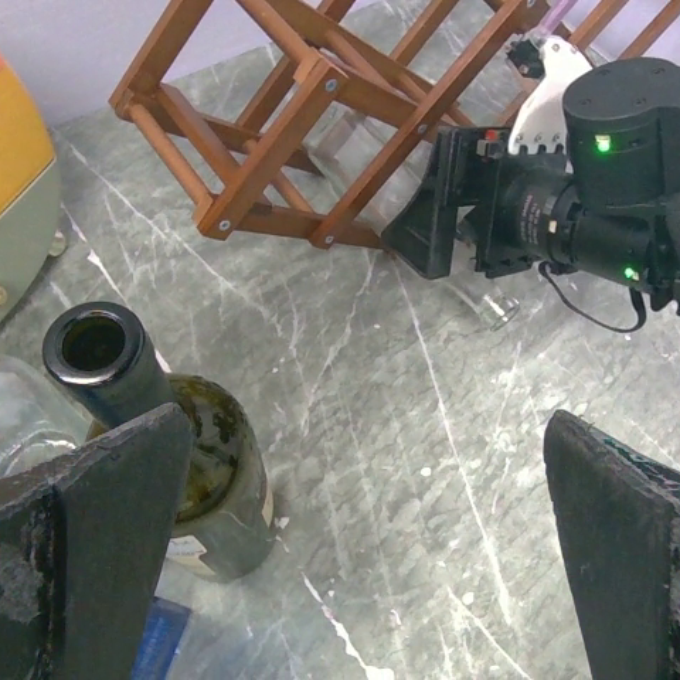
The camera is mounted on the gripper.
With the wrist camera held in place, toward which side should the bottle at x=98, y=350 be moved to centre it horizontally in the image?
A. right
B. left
A
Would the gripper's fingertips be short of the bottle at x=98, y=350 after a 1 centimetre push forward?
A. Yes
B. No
A
